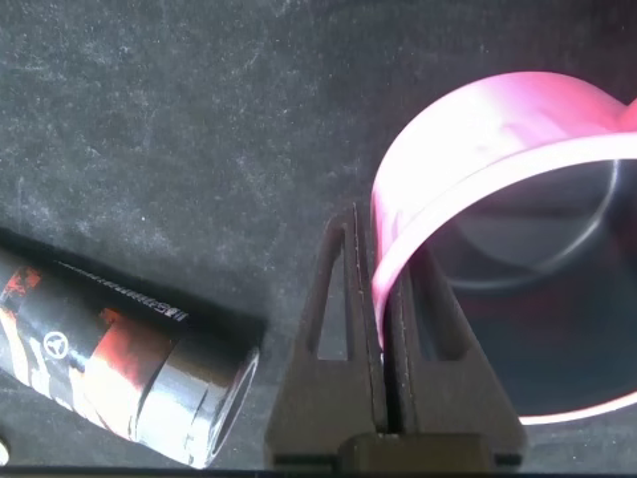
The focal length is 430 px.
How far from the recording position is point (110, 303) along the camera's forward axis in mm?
155

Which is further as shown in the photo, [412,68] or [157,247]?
[157,247]

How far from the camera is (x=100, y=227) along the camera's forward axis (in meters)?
0.153

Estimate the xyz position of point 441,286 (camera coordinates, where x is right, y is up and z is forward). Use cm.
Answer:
(2.3, -0.9, 8.0)

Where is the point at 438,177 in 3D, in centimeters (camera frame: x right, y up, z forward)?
(2.2, 1.1, 7.8)

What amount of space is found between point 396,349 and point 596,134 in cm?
4.6

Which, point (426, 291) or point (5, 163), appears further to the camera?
point (5, 163)

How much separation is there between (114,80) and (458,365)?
0.376ft

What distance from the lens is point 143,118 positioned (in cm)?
12.7

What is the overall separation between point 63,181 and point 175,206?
3.6cm

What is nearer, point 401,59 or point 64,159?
point 401,59

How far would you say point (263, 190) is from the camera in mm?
139

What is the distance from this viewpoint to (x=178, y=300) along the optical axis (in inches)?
6.81

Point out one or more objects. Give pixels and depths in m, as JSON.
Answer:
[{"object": "pink cup", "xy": [567, 252], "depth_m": 0.121}]

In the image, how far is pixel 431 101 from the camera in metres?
0.118

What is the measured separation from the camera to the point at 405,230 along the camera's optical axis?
0.242 ft

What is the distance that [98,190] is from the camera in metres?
0.144

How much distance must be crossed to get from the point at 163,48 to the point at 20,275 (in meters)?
0.095
